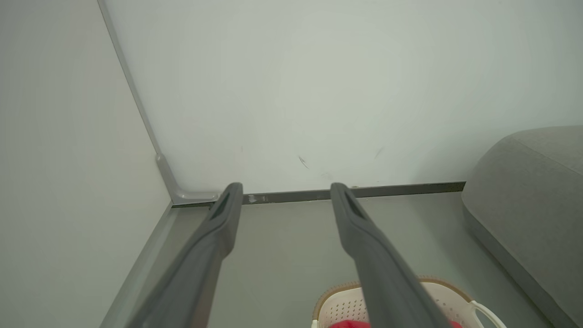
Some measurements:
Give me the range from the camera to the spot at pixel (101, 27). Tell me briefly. Maybe 21.9 inches.
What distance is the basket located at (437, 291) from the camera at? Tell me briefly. Depth: 17.0 inches.
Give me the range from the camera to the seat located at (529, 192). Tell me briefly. Close to 18.5 inches.
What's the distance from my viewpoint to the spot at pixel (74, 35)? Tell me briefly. 18.5 inches or so.
